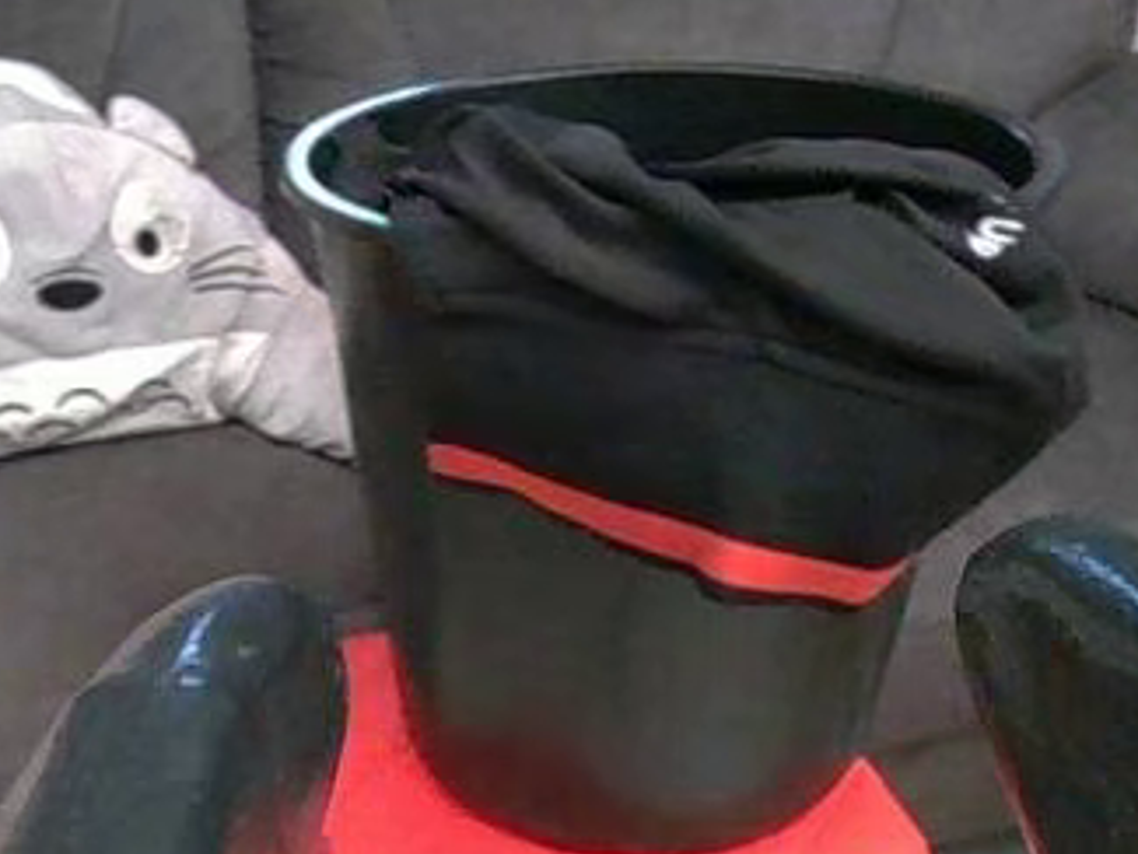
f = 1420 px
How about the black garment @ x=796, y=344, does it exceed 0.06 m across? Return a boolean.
true
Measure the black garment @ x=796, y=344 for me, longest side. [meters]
0.206 m
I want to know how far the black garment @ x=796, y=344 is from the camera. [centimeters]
43.3 cm
